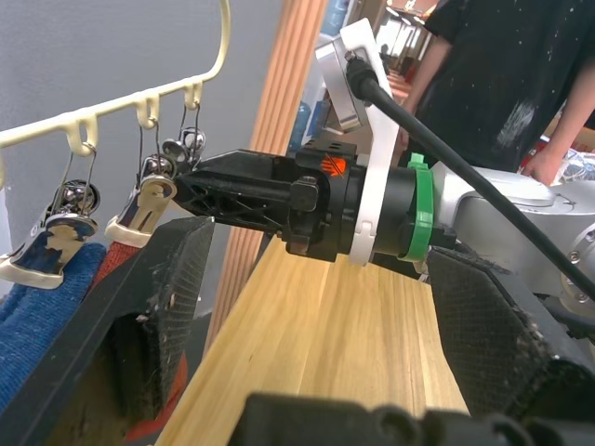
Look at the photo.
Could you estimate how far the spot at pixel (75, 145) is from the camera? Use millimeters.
~107 mm

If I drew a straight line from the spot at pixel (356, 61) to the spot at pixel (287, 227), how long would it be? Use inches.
~2.9 in

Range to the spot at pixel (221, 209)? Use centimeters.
~16.7 cm

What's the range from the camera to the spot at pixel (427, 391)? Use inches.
~15.3 in

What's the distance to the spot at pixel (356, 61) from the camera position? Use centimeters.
~13.0 cm

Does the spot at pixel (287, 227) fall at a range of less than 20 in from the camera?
yes

